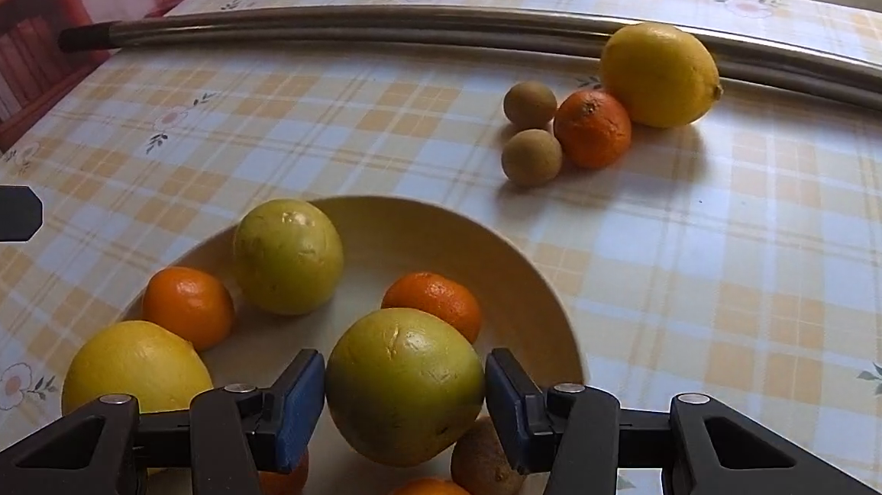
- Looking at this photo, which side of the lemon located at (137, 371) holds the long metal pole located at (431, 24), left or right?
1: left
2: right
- 2
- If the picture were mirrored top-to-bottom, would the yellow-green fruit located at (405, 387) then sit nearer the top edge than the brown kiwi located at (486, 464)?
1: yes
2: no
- 2
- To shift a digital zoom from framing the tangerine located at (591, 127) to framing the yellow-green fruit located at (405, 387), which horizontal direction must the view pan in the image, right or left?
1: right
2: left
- 2
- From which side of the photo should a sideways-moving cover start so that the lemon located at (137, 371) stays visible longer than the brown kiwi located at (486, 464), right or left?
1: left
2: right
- 2
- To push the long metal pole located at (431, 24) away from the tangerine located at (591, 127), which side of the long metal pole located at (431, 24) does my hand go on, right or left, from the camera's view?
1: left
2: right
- 2
